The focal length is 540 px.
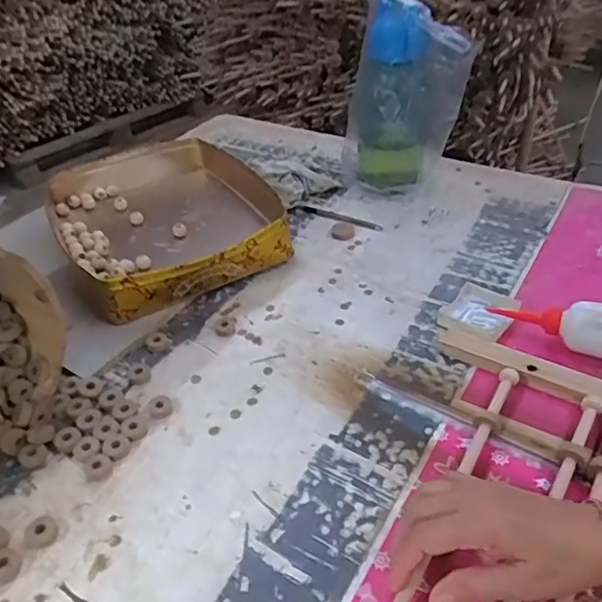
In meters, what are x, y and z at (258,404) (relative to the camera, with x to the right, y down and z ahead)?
(-0.045, 0.109, 0.573)

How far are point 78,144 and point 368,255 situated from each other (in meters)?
2.202

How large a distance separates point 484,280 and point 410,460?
0.965 ft

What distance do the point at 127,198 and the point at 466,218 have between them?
1.772ft

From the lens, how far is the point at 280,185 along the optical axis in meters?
0.839

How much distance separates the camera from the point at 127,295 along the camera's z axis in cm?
64.6

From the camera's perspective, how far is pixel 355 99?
2.872 feet

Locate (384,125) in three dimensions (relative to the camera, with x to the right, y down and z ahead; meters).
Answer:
(0.127, -0.266, 0.825)

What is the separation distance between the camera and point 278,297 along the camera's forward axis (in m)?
0.702

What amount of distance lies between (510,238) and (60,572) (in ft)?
2.195

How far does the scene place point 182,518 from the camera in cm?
47.8

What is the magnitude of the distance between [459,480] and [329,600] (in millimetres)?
136

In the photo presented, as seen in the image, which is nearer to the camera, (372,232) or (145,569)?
(145,569)

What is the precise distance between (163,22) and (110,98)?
448mm

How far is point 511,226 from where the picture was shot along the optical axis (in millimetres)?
795

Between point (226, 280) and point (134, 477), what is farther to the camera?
point (226, 280)

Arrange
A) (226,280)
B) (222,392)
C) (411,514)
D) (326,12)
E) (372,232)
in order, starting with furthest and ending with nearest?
(326,12), (372,232), (226,280), (222,392), (411,514)

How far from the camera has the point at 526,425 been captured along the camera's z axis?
0.526m

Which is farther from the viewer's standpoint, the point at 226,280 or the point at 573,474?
the point at 226,280

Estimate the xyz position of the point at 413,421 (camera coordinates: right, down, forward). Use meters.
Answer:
(0.113, 0.120, 0.542)

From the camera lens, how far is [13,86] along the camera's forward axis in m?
2.153

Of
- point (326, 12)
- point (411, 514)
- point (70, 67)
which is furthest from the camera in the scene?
point (70, 67)

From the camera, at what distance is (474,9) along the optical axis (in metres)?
1.232
